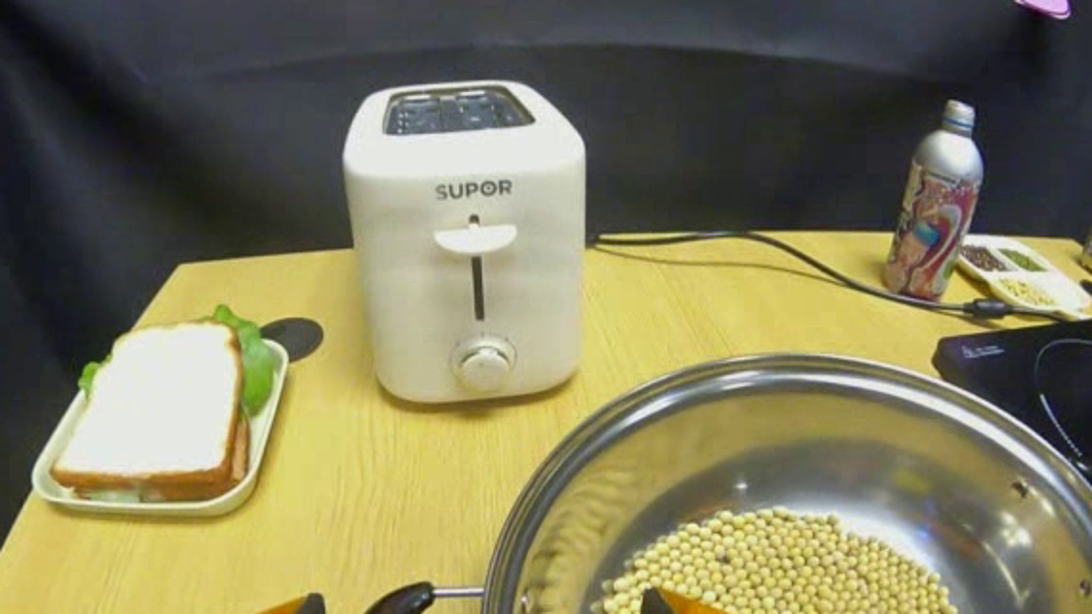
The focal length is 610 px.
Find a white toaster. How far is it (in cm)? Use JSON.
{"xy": [461, 148], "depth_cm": 25.7}
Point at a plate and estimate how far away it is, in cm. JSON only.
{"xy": [52, 492], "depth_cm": 24.7}
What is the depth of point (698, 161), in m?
0.578
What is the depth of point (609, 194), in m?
0.586
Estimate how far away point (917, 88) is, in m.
0.552
